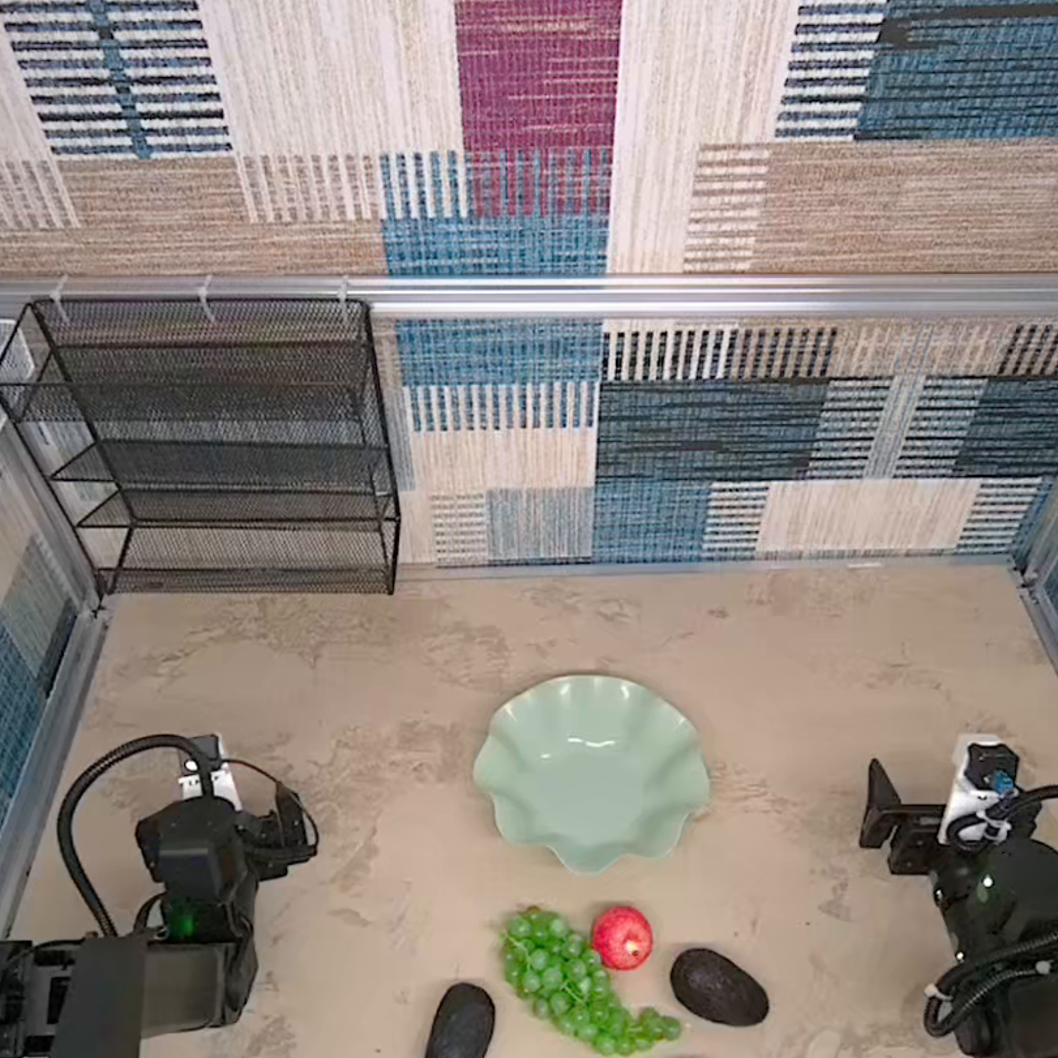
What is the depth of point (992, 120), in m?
0.860
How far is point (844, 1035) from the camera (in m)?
0.872
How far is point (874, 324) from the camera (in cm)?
103.3
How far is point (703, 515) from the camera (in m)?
1.220
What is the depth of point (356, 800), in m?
1.030
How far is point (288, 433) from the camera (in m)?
1.119
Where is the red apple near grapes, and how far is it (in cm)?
(622, 937), 87.8 cm
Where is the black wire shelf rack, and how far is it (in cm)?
(191, 446), 112.2 cm
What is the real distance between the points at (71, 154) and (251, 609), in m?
0.516
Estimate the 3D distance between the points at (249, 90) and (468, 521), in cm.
51.9
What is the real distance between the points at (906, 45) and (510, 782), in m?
0.744
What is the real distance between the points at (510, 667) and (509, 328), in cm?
37.1
